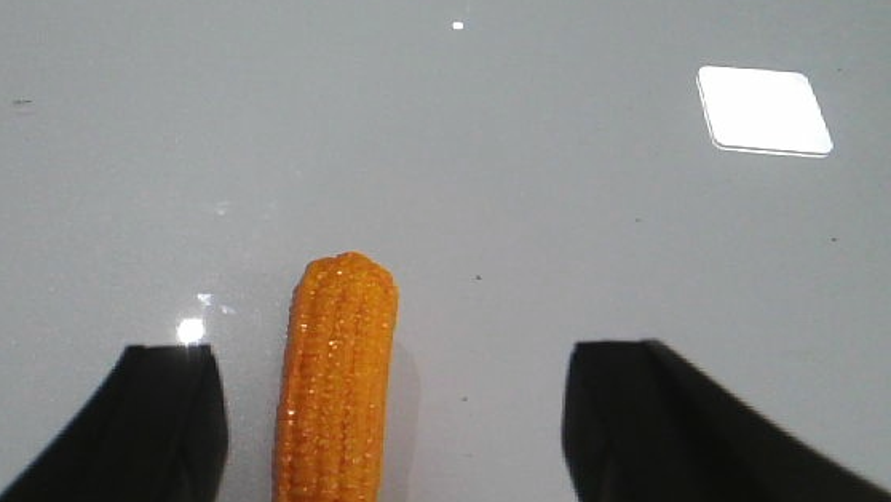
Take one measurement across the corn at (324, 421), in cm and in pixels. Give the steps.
True size ≈ 3.9 cm
Endpoints: (279, 418), (382, 427)
Size in pixels = √((382 - 279)² + (427 - 418)²) = 103 px
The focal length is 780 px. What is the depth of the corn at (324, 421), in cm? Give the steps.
Depth = focal length · true size / size in pixels = 780 · 3.9 / 103 = 29.5 cm
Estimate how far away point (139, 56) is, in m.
0.48
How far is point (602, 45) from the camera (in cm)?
50.3
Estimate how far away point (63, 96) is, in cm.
45.8
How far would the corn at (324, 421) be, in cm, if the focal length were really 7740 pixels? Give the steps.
Depth = focal length · true size / size in pixels = 7740 · 3.9 / 103 = 293.1 cm
